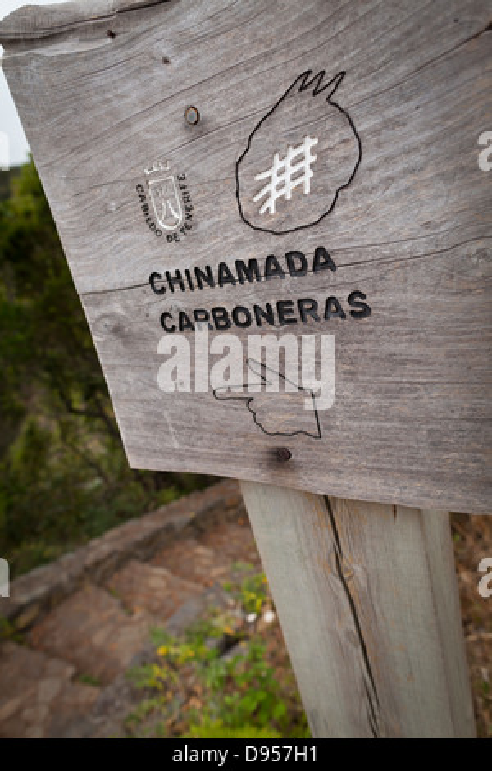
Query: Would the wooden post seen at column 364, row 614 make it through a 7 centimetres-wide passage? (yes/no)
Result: no
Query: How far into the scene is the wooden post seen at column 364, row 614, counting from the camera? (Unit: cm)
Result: 51
